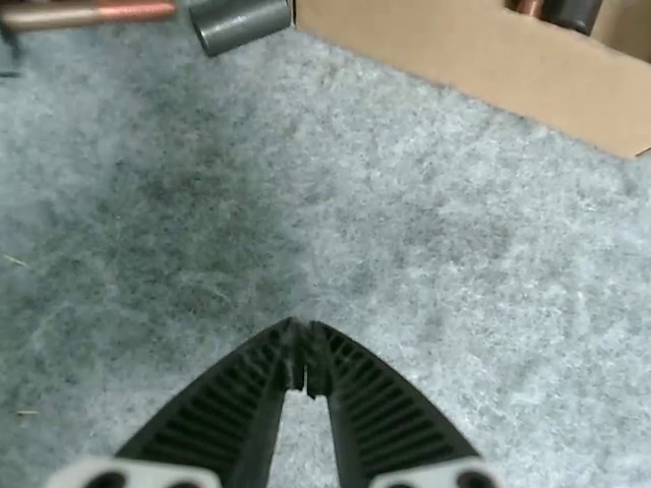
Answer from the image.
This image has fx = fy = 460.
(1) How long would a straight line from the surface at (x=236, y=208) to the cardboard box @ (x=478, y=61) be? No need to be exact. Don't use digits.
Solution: Ten centimetres
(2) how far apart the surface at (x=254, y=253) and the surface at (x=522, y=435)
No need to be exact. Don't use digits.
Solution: Eleven centimetres
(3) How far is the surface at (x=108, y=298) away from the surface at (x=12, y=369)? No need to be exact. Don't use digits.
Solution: Four centimetres
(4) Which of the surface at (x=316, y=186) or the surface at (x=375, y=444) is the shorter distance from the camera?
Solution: The surface at (x=375, y=444)
